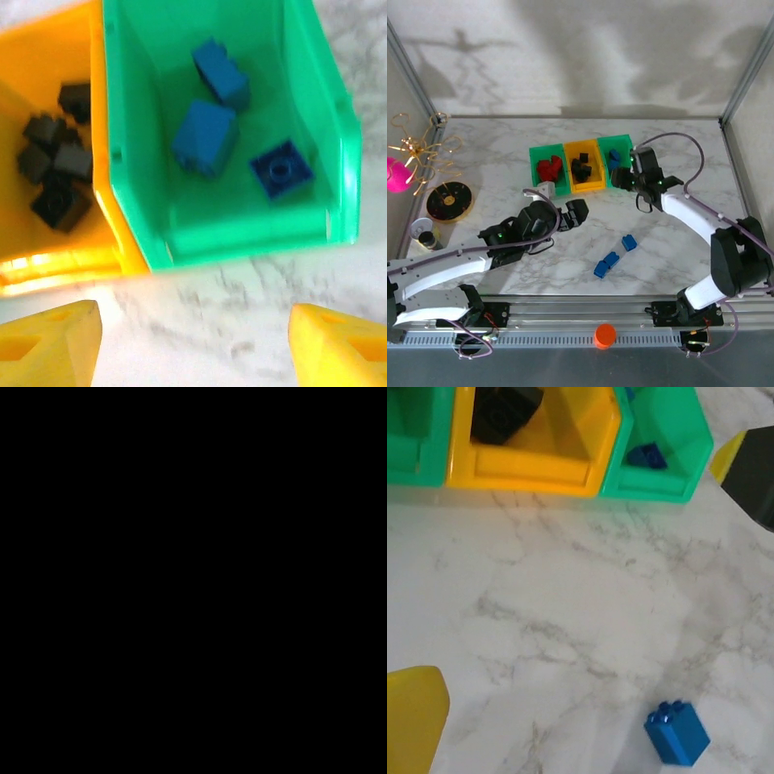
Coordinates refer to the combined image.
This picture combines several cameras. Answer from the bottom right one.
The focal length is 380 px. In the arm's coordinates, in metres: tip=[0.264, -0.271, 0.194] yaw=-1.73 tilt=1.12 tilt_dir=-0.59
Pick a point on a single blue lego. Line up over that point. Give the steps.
Single blue lego: at (676, 732)
Going straight down, the gripper lands at: (435, 718)
Gap right in the picture ~ 0.168 m
Gap up in the picture ~ -0.002 m
Picture right, in the arm's axes = (cos(yaw), sin(yaw)) = (cos(-1.73), sin(-1.73)) = (-0.159, -0.987)
Picture up, in the arm's axes = (-sin(yaw), cos(yaw)) = (0.987, -0.159)
Move = gap right * picture right + gap up * picture up = 0.168 * (-0.159, -0.987) + (-0.002) * (0.987, -0.159) = (-0.029, -0.165) m
Target = tip + move = (0.264, -0.271) + (-0.029, -0.165) = (0.235, -0.436) m
Distance to move = sqrt((-0.029)**2 + (-0.165)**2) = 0.168 m
Lined up before the move (within 0.02 m)? 0.168 >= 0.02, so no
